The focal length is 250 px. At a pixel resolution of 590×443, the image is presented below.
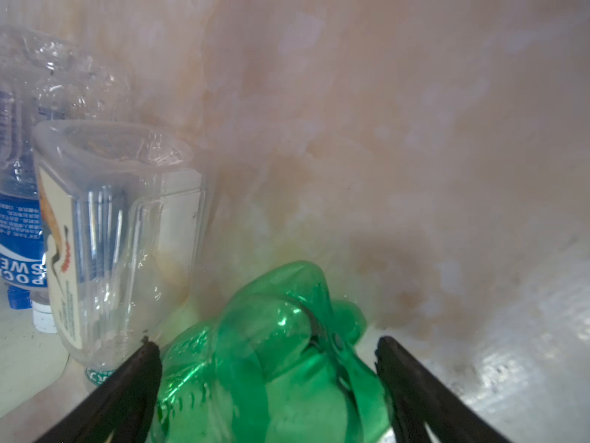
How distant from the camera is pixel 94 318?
3.82 inches

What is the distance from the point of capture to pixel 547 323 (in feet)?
0.306

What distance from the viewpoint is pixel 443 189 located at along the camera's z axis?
0.319 feet

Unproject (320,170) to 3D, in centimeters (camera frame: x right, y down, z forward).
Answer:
(1.1, -2.2, 11.2)

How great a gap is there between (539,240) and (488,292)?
2.2cm

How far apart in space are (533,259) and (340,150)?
0.073m

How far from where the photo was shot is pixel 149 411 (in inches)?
3.29

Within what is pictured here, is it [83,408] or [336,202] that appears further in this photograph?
[336,202]

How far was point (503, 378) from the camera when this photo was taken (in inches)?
3.94

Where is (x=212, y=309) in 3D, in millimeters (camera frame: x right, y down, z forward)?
(-50, 49, 148)

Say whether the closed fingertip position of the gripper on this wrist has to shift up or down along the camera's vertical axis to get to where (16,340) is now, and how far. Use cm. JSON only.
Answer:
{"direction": "down", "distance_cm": 4.3}

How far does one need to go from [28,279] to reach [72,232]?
7.8 centimetres

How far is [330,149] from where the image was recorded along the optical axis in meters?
0.109

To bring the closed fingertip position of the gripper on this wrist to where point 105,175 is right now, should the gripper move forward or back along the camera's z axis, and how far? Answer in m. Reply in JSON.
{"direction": "back", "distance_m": 0.019}

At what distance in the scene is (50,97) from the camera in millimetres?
108

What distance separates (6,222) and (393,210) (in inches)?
7.27

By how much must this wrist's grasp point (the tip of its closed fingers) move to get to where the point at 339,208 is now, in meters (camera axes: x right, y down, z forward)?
(0.031, -0.052, 0.016)

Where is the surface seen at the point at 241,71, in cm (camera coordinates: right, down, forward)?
(-2.7, -7.0, 11.9)

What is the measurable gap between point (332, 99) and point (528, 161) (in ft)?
0.225

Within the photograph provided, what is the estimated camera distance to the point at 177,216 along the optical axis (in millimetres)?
105

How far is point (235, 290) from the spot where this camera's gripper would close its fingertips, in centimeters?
5.0

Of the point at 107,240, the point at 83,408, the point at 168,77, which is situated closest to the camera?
the point at 83,408

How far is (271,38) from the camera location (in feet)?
0.364

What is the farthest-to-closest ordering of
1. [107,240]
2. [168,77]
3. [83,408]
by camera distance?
1. [168,77]
2. [107,240]
3. [83,408]

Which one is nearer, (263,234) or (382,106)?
(382,106)

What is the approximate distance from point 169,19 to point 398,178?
147mm

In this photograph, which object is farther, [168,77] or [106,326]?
[168,77]
